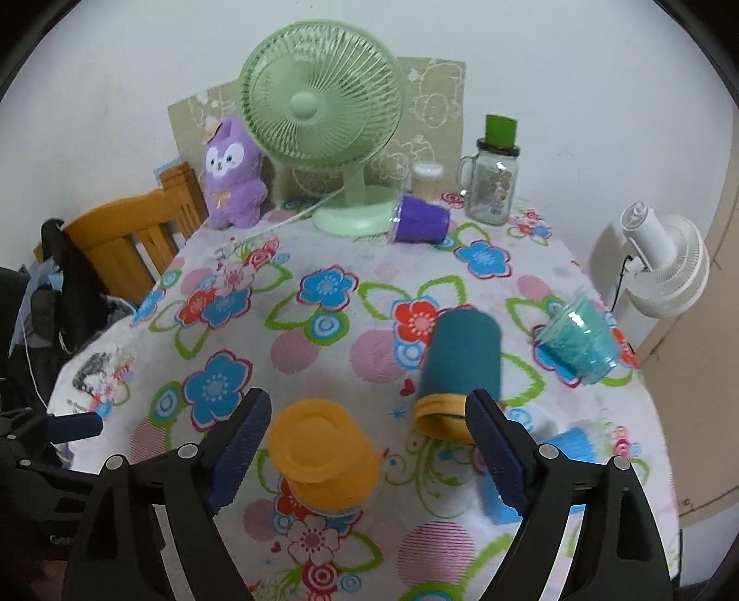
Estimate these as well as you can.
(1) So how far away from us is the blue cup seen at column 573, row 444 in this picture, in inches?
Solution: The blue cup seen at column 573, row 444 lies at roughly 5.5 in from the camera.
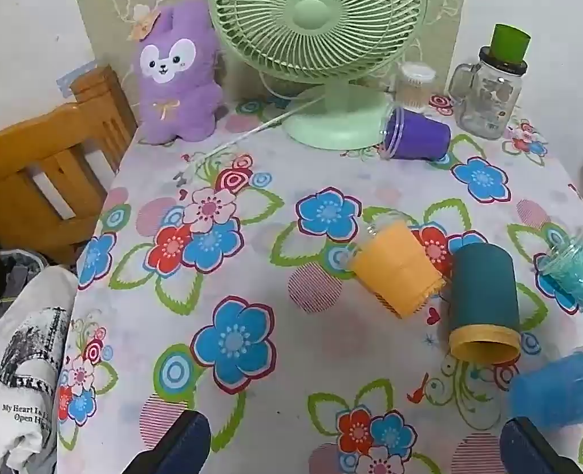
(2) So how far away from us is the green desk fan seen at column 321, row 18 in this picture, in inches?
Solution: The green desk fan seen at column 321, row 18 lies at roughly 11.6 in from the camera.
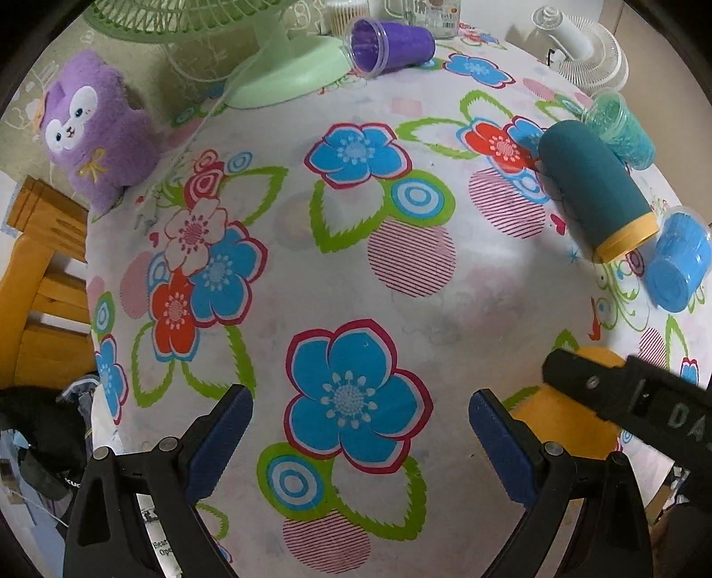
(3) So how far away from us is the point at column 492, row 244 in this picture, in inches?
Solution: The point at column 492, row 244 lies at roughly 6.4 in from the camera.
